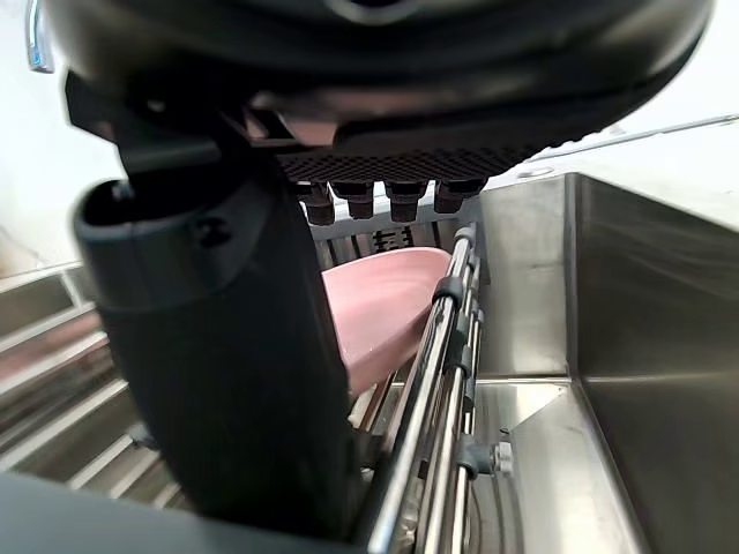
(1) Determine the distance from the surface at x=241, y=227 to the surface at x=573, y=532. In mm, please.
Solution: About 310 millimetres.
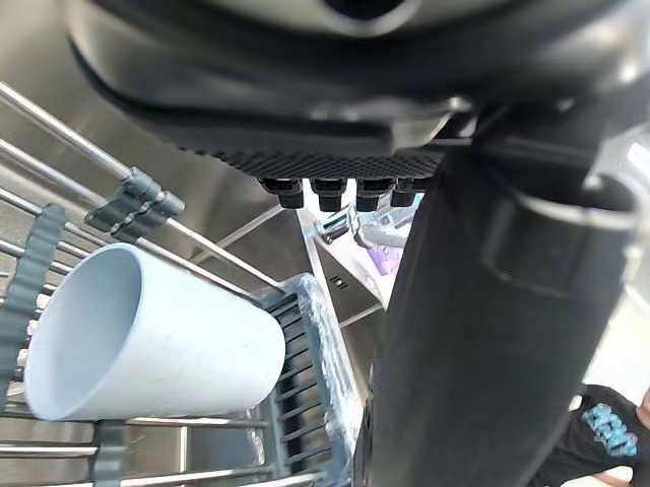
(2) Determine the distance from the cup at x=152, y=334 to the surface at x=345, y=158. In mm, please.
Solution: About 122 millimetres.
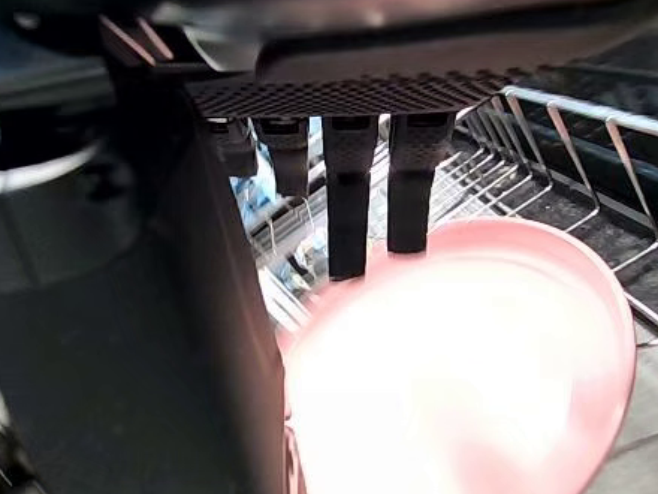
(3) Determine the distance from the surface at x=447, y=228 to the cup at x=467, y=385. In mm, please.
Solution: About 90 millimetres.
